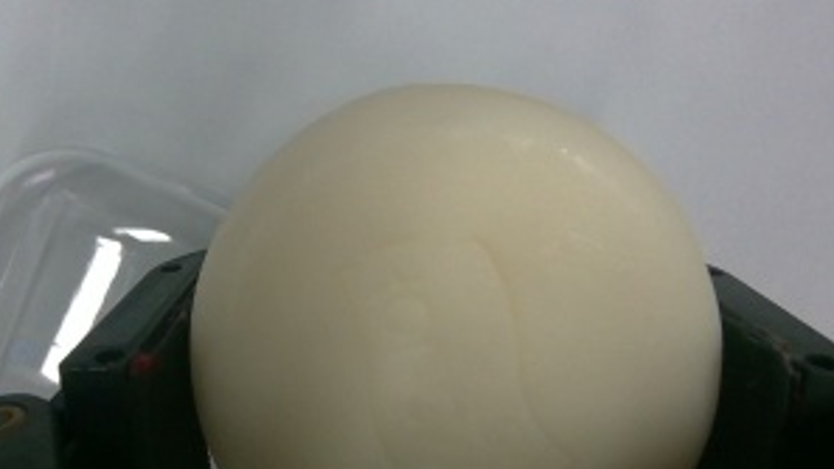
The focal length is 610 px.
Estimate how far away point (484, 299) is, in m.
0.068
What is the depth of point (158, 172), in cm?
14.7
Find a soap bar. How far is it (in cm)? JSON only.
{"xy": [456, 335], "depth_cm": 6.9}
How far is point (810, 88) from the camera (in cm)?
14.4
